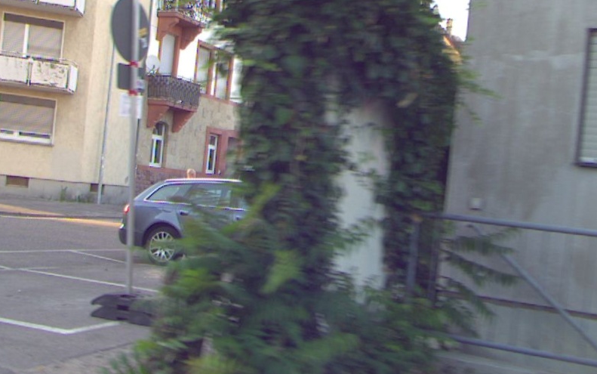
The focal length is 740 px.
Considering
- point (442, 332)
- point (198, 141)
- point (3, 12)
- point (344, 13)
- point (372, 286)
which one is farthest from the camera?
point (198, 141)

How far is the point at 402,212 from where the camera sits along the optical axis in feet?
16.6

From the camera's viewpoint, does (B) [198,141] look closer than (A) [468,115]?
No

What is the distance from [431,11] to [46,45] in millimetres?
25595

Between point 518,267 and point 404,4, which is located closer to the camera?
point 404,4

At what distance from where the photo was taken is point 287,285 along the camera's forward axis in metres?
3.62

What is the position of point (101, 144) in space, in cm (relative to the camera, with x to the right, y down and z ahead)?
(-760, -156, 2869)

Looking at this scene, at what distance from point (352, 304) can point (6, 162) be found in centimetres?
2537

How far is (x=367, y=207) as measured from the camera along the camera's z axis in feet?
15.2

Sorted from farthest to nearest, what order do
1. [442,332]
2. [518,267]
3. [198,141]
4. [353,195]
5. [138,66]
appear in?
[198,141] → [138,66] → [518,267] → [442,332] → [353,195]

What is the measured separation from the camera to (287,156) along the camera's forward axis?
3.84 m

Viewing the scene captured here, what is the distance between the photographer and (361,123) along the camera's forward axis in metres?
4.41

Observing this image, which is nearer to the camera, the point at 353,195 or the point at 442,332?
the point at 353,195

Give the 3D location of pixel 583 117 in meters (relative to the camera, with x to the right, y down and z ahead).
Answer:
(2.21, -0.52, 5.78)

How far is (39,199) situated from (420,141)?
978 inches

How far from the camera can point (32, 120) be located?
1081 inches

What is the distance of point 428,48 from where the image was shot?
4.41 meters

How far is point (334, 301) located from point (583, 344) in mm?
2857

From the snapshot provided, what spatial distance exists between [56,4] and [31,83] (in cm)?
284

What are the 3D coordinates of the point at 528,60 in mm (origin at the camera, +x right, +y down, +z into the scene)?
(1832, -966, 5929)

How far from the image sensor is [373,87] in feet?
13.8

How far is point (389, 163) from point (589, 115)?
188 centimetres

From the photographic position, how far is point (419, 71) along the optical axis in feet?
14.4
